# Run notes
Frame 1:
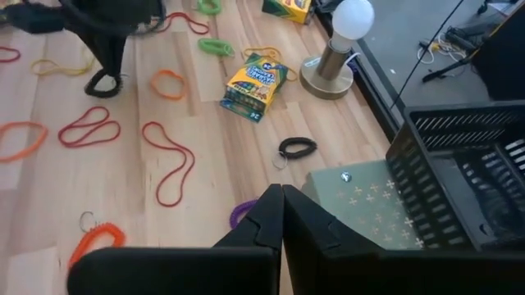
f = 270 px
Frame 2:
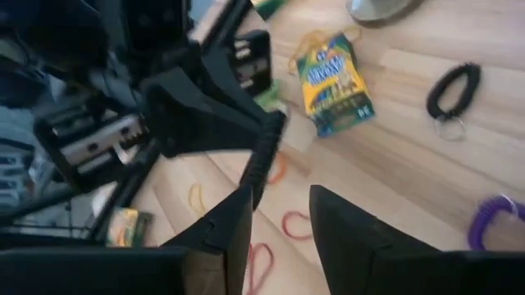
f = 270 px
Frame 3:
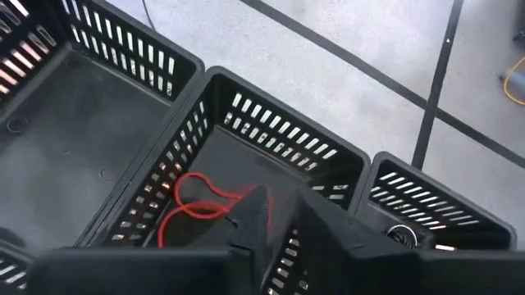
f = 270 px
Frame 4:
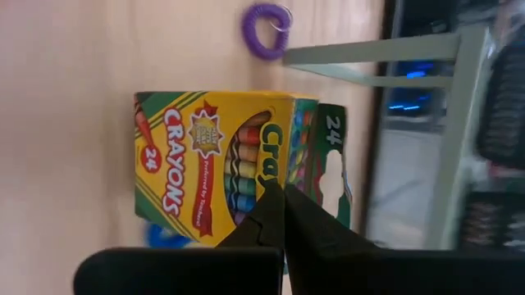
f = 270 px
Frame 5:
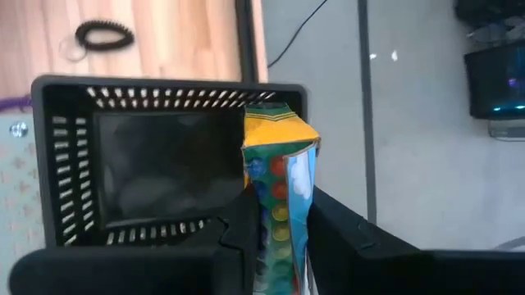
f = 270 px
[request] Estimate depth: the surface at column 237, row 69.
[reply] 378 mm
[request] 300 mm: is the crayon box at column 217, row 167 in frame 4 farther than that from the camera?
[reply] no
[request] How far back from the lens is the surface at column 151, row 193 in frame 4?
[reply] 147 mm
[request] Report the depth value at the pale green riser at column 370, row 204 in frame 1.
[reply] 207 mm
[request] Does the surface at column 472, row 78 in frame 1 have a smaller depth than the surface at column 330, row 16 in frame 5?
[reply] no
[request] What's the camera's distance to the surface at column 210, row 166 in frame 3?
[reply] 187 mm
